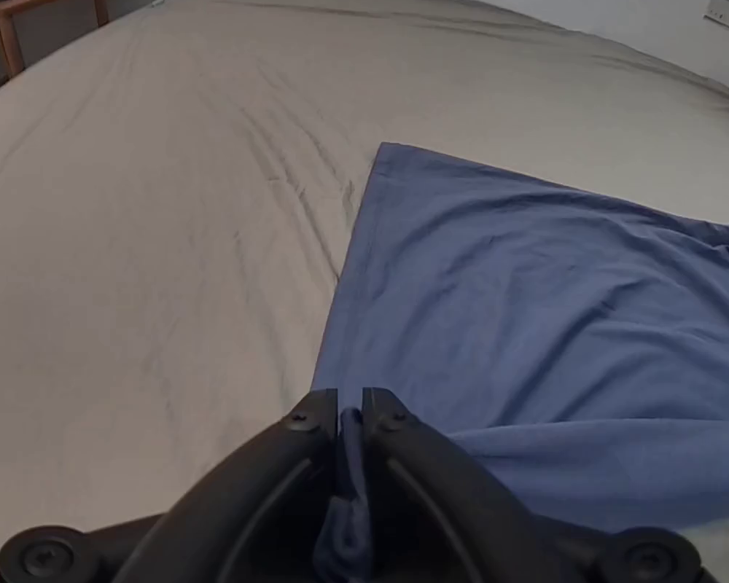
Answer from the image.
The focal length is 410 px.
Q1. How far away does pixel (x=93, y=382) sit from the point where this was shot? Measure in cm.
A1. 24.8 cm

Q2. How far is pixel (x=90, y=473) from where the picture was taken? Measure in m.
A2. 0.211 m

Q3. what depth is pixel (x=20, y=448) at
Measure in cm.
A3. 20.6 cm

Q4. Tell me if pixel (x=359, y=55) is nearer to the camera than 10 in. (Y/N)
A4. N

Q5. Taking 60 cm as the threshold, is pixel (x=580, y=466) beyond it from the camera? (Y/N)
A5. N

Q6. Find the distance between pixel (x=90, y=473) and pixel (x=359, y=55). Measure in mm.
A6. 698 mm

